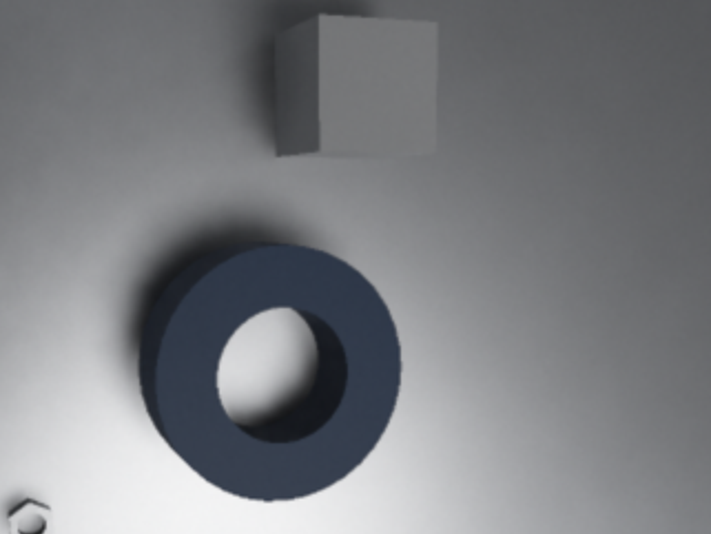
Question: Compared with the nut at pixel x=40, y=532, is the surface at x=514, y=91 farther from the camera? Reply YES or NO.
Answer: YES

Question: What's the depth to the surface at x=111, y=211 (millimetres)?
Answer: About 224 millimetres

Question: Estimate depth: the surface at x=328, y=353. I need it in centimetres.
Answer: About 23.9 centimetres

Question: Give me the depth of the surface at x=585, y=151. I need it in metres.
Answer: About 0.276 metres

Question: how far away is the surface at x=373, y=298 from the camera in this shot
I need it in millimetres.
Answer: About 231 millimetres

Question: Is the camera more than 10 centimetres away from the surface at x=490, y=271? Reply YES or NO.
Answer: YES

